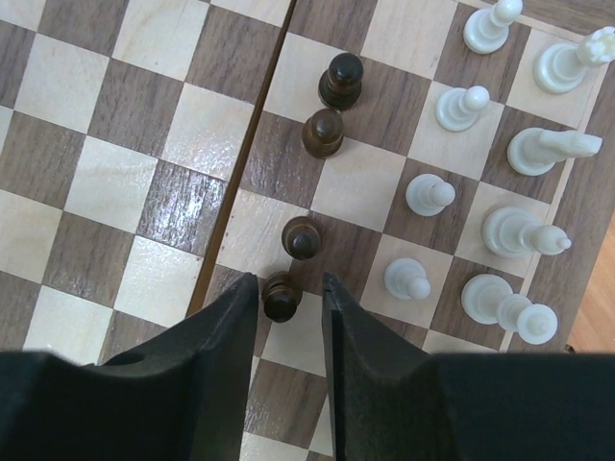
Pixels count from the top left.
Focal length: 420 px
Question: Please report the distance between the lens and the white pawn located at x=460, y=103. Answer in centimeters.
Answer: 14.3

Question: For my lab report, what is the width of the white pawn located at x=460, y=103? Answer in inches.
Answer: 0.6

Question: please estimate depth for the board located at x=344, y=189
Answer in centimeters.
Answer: 15.9

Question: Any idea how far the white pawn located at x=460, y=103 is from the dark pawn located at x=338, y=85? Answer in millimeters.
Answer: 44

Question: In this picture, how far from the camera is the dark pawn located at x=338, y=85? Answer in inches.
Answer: 5.3

